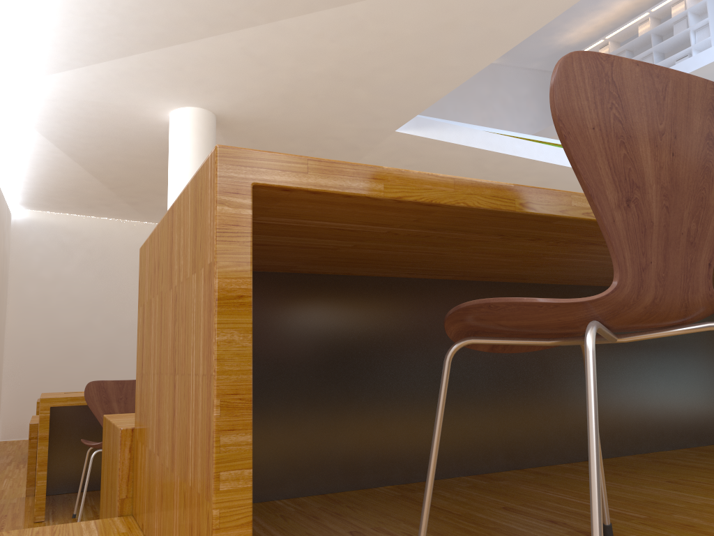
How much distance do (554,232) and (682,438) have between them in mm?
1399

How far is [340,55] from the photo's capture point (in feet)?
16.4

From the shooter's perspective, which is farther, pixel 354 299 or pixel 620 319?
pixel 354 299

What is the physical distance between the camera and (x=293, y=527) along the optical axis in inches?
48.6

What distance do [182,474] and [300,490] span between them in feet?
2.23

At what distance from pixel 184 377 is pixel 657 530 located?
91 centimetres

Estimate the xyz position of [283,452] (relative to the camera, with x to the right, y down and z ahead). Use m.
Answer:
(-0.18, 0.45, 1.52)

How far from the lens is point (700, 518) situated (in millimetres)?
1222

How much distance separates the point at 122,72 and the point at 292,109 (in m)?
1.55

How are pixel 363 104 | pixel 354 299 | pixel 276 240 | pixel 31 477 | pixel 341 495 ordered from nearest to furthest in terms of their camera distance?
pixel 276 240
pixel 341 495
pixel 354 299
pixel 31 477
pixel 363 104

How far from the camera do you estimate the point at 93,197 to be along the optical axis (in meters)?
8.30

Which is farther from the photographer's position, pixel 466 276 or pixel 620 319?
pixel 466 276

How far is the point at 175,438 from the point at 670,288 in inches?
29.4

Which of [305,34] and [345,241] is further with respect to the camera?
[305,34]

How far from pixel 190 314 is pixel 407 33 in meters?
4.33

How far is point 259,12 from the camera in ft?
14.3

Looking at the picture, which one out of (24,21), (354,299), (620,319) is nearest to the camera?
(620,319)

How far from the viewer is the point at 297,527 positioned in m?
1.24

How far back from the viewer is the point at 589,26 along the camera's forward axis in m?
12.1

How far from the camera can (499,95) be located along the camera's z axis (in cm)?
1331

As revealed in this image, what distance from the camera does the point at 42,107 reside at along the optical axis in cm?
550

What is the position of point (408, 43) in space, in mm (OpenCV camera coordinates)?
(411, -1775, 4895)

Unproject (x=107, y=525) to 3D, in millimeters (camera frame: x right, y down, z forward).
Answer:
(-522, 538, 1290)
